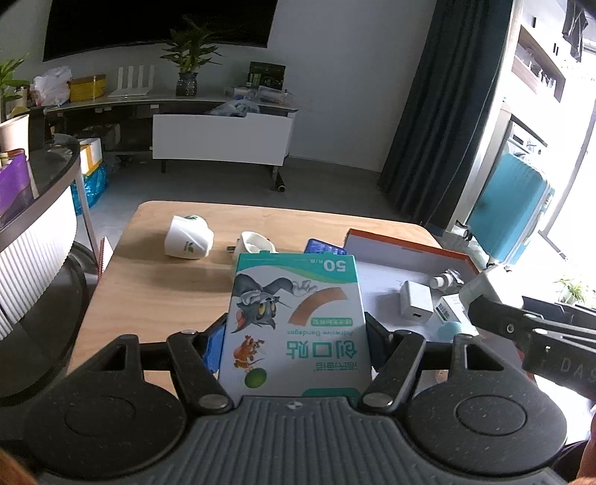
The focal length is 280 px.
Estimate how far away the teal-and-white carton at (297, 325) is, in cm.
12.7
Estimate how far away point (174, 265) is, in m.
0.326
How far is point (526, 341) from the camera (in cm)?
9.8
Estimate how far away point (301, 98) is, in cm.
136.9
